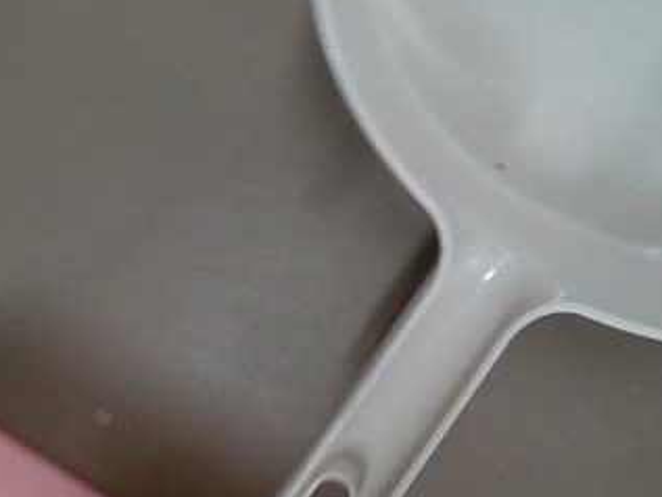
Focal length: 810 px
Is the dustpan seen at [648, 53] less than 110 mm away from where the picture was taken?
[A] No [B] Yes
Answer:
A
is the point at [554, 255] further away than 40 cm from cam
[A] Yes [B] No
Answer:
B
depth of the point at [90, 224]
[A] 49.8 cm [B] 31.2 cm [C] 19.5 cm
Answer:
B
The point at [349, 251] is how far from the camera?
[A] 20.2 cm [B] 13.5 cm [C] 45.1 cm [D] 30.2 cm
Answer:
D
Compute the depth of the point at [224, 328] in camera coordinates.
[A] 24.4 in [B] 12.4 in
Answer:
B
